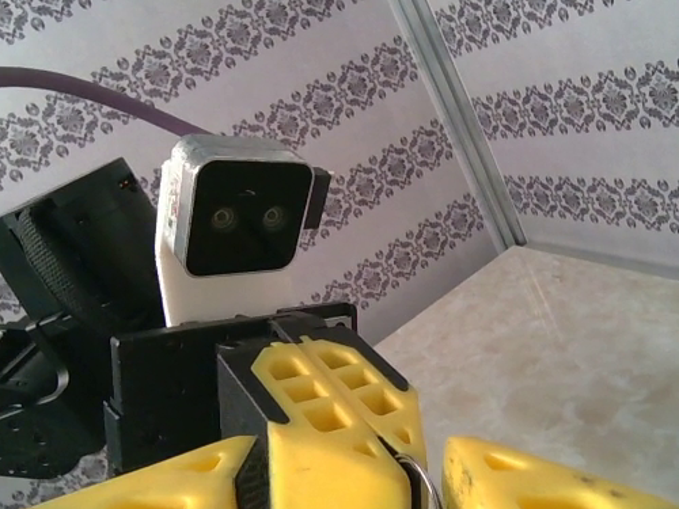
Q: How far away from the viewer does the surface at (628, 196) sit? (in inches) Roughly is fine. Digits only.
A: 25
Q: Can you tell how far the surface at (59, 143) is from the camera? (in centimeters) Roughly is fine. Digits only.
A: 66
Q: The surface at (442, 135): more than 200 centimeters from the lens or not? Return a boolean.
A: False
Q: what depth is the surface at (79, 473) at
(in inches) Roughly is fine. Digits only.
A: 28
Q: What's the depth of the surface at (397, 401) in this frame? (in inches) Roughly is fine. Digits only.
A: 6
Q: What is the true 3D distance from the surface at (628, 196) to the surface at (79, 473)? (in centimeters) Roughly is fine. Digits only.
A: 80
